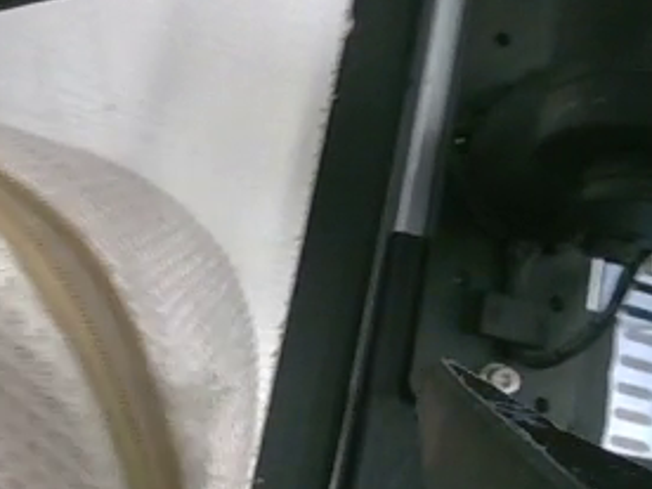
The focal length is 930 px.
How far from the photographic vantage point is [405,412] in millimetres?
355

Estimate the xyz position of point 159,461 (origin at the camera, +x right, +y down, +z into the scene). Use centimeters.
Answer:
(-2.8, 3.7, 15.3)

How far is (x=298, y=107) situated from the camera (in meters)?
0.362

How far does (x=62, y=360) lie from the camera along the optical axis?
0.473 feet

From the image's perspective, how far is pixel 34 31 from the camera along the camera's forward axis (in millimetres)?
329

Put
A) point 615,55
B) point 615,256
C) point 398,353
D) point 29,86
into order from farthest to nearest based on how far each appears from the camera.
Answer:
point 398,353, point 29,86, point 615,256, point 615,55

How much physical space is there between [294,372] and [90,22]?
5.91 inches

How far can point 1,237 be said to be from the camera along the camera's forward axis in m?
0.145

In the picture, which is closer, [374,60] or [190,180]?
[190,180]

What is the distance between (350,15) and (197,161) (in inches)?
3.57

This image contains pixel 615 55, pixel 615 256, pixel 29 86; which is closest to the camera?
pixel 615 55

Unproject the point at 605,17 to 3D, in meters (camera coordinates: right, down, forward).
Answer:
(0.077, -0.063, 0.272)

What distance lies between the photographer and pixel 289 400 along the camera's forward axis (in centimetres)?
34.3

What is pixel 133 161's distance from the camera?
0.335 meters

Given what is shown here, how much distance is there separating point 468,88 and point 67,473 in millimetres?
272

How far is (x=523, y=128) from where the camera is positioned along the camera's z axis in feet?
1.083

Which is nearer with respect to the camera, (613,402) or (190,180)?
(190,180)

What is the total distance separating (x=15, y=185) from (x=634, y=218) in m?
0.186

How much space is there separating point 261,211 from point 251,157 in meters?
0.021

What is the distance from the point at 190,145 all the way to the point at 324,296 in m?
0.076

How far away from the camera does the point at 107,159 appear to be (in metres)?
0.331

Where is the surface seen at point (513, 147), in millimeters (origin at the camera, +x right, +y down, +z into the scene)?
(63, -33, 330)

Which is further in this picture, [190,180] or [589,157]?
[190,180]
